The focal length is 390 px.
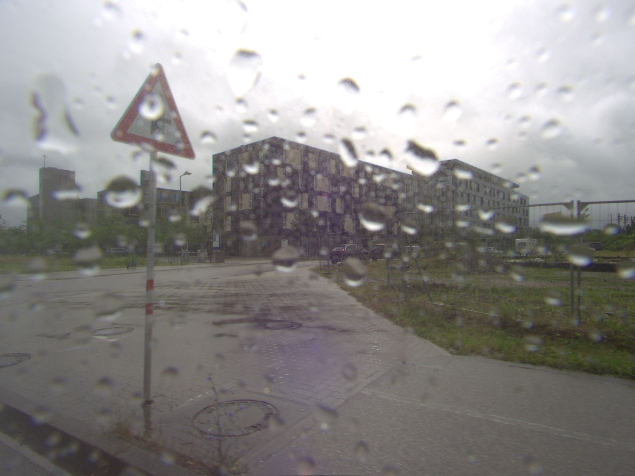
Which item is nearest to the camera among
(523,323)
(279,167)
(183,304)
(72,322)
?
(523,323)

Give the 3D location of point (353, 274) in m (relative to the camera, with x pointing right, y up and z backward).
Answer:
(1.77, -1.73, -19.30)

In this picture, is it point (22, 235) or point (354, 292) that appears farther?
point (22, 235)

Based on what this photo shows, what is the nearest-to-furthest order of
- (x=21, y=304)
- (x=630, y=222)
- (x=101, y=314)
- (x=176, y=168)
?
(x=176, y=168) < (x=630, y=222) < (x=101, y=314) < (x=21, y=304)

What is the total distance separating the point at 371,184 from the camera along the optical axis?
234 feet

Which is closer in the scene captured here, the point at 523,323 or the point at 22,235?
the point at 523,323

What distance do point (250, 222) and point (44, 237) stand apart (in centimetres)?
3237

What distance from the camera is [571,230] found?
5.79 metres

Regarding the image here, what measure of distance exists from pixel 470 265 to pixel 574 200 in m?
15.5

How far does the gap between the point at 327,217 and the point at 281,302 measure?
53081mm

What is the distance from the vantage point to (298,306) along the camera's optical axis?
8963 millimetres

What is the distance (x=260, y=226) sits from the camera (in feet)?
185

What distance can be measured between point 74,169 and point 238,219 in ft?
191

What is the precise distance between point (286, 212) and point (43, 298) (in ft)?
147

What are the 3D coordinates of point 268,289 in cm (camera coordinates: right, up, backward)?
(-161, -162, -1269)

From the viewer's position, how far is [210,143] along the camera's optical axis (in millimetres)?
3682

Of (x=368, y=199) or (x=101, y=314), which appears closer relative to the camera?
(x=101, y=314)

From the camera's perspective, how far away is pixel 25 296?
483 inches

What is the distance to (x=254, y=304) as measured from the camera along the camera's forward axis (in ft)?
30.7

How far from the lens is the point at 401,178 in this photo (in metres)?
79.1

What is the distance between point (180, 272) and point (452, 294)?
17937 mm

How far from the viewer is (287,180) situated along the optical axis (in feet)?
184

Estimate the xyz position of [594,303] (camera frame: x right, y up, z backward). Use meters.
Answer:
(7.19, -1.64, -10.08)
